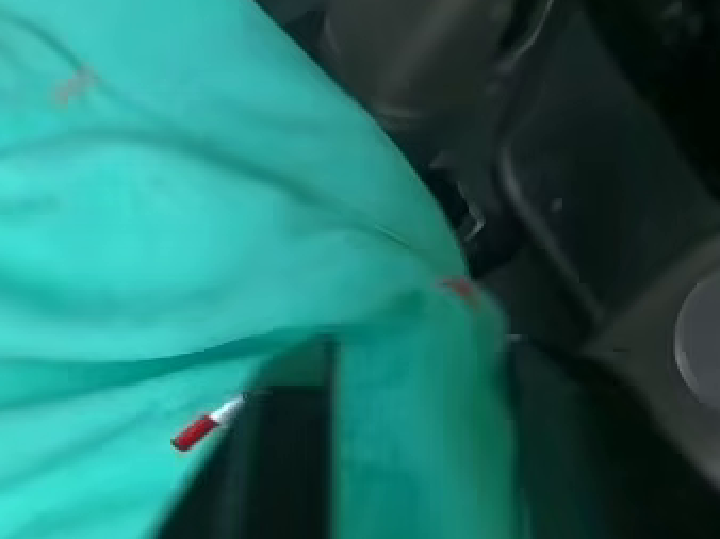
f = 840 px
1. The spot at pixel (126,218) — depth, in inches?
6.1
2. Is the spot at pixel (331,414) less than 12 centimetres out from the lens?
yes
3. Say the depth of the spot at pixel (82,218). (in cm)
15.9
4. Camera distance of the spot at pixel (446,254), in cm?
14.5
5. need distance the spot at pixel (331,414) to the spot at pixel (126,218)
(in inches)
3.5
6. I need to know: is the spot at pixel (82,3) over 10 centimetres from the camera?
yes
